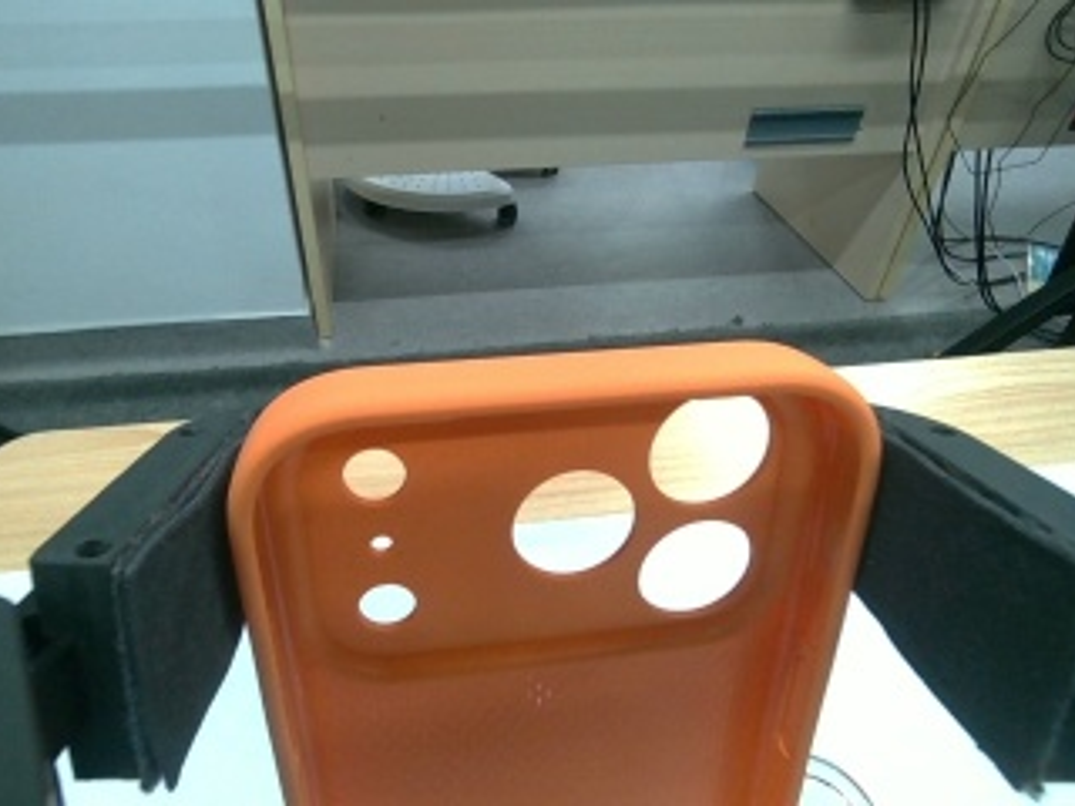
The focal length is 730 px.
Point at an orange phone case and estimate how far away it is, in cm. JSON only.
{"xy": [539, 686], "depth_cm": 9.3}
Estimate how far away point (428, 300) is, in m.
1.598
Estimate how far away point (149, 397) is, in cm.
131.6
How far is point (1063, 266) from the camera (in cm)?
124.0
